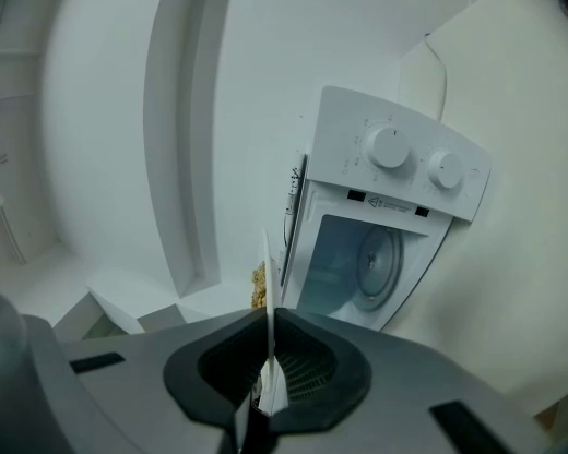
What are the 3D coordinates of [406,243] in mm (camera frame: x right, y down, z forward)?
(226, 30, 264)

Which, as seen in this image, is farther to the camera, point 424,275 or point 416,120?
point 424,275

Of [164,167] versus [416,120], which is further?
[164,167]

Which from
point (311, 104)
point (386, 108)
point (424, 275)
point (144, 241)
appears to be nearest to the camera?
point (386, 108)

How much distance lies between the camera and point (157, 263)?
1.916 feet

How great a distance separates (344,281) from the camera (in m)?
0.518

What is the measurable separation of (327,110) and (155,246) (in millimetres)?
698

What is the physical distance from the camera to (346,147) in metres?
0.147

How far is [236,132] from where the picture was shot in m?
0.489

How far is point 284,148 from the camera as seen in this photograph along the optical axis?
0.500 m

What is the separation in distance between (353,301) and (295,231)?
1.067ft

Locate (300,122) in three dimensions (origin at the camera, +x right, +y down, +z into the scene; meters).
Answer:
(0.053, -0.321, 0.460)

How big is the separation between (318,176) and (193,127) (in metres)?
0.565

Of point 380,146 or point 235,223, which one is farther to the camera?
point 235,223

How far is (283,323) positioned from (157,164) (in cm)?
60.7

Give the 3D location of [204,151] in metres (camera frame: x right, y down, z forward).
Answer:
(-0.279, -0.271, 0.523)

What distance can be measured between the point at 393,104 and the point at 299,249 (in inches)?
8.34

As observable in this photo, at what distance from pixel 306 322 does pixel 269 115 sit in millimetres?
552

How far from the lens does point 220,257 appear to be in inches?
28.46

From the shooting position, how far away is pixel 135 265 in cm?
62.4

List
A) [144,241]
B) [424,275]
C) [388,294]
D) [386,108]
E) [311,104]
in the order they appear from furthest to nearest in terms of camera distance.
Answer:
[144,241], [311,104], [388,294], [424,275], [386,108]

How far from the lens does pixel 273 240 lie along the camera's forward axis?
65.2 cm

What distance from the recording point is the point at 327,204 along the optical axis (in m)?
0.209
